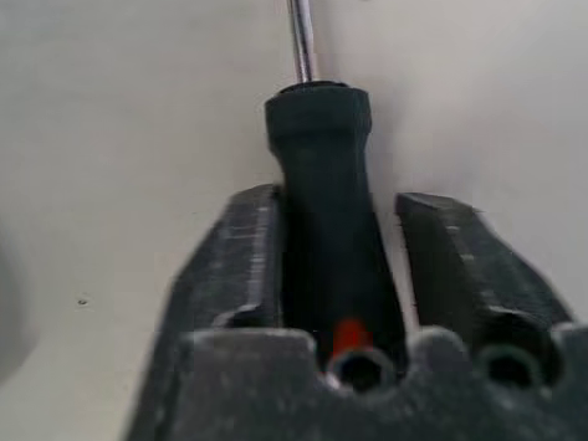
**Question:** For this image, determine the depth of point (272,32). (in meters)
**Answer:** 0.104

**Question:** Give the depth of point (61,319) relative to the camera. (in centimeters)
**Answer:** 10.9

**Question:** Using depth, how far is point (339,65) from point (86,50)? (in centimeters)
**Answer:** 5.8

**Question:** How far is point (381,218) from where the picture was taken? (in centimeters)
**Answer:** 10.6

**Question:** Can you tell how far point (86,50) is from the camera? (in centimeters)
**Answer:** 11.0

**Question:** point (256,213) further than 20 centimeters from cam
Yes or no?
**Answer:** No.

